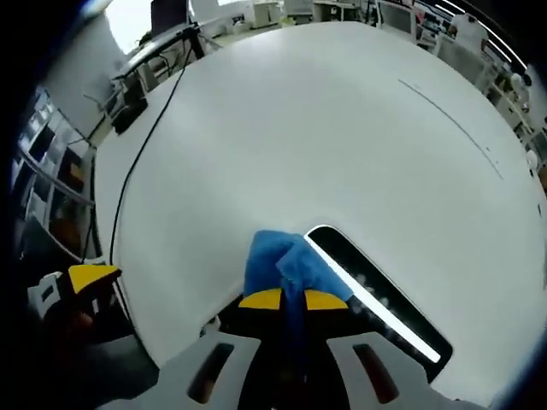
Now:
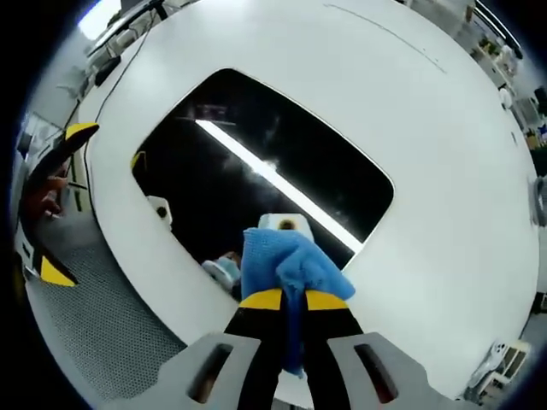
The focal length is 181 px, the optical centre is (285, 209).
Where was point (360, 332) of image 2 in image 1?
on the gripper
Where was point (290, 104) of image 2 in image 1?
[402, 299]
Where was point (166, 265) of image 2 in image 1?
out of view
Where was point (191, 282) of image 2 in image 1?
out of view
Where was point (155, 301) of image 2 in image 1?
out of view
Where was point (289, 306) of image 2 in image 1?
on the gripper
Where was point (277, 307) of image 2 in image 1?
on the gripper
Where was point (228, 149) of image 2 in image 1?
hidden
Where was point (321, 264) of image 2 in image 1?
moved
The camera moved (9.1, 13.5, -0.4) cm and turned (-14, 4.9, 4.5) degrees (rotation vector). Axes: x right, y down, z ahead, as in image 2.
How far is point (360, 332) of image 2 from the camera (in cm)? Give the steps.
Match in image 1: it moves with the camera, so can't triangulate
Estimated depth ≈ 5.9 cm
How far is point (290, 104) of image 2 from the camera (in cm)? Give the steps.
Match in image 1: (402, 299)
Lens distortion: too large to triangulate
Estimated depth ≈ 14.6 cm
